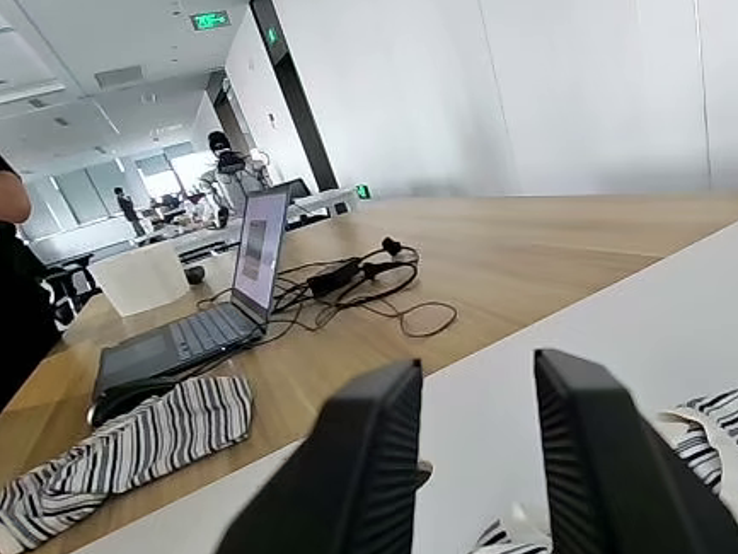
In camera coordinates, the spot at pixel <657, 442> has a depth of sixty-one millimetres.
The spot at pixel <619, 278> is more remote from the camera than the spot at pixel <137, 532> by two hundred twenty-seven millimetres.
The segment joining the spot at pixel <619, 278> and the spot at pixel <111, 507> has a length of six hundred forty-two millimetres.
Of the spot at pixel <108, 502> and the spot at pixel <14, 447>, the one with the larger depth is the spot at pixel <14, 447>.
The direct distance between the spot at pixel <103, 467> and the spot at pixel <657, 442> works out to six hundred thirteen millimetres.
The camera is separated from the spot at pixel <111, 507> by five hundred eight millimetres.
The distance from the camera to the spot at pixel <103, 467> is five hundred fifty-eight millimetres.
